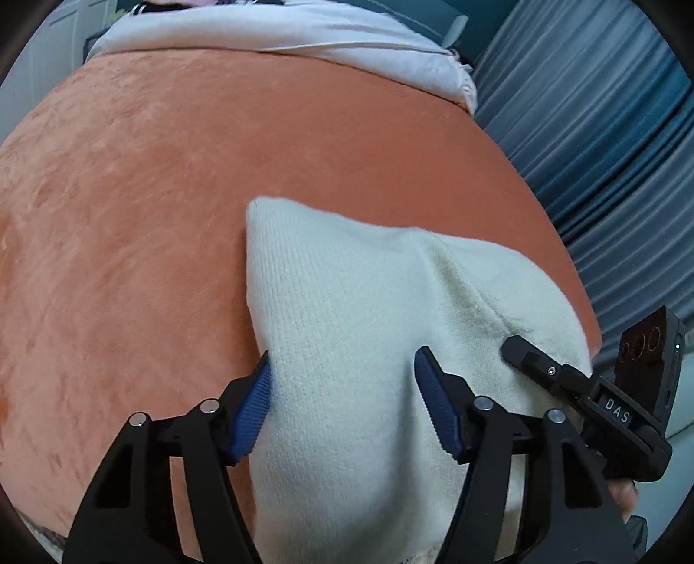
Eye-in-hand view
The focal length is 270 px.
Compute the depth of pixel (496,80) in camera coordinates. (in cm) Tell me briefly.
Pixel (496,80) sits 130.7 centimetres from the camera.

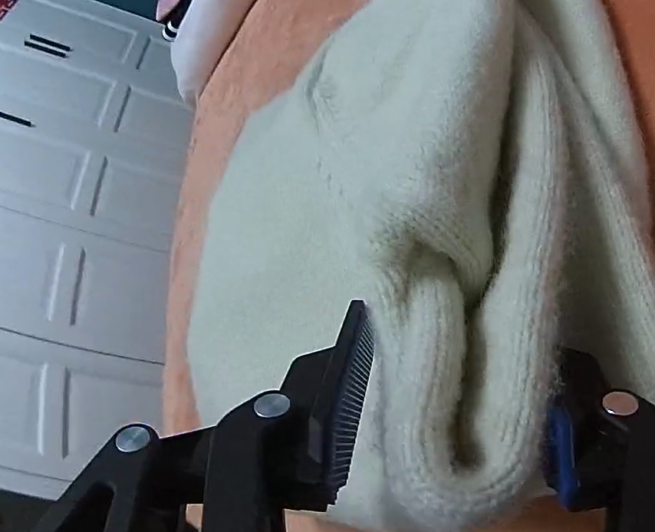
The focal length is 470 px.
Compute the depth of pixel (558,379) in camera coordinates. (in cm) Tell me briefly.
Pixel (558,379) sits 8.6 centimetres from the camera.

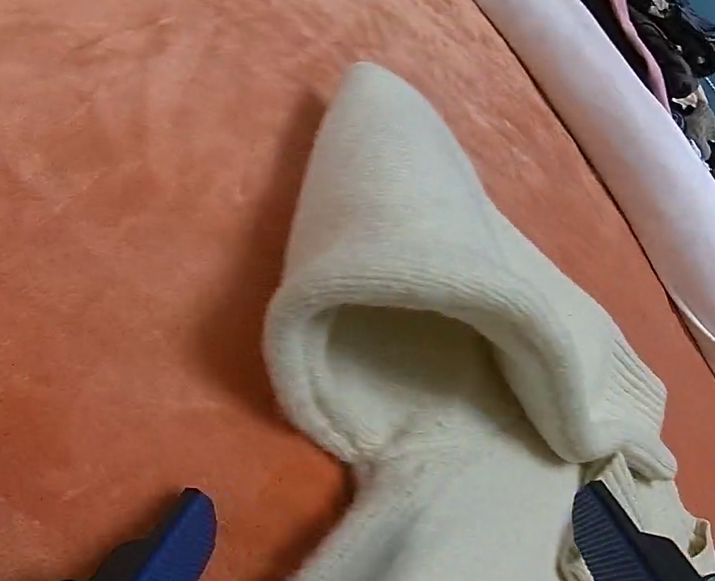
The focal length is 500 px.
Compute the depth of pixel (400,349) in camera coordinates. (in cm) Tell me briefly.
Pixel (400,349) sits 16.3 centimetres from the camera.

